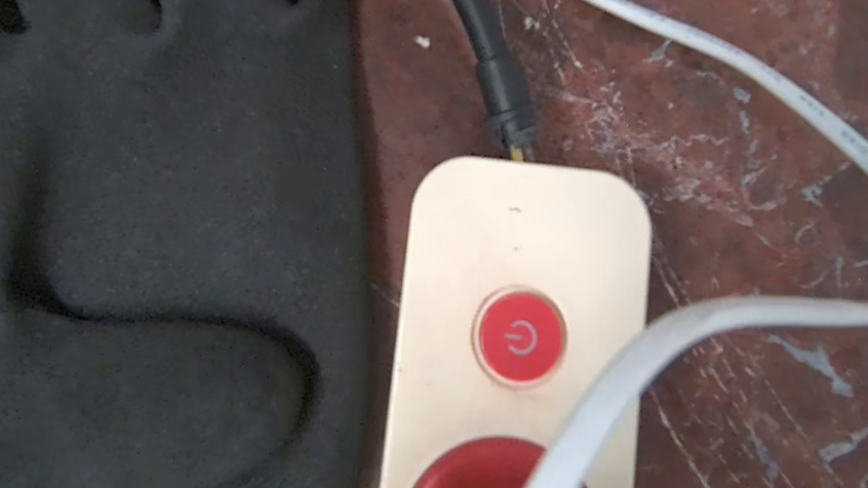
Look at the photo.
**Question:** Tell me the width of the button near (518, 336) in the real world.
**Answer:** 0.7 in.

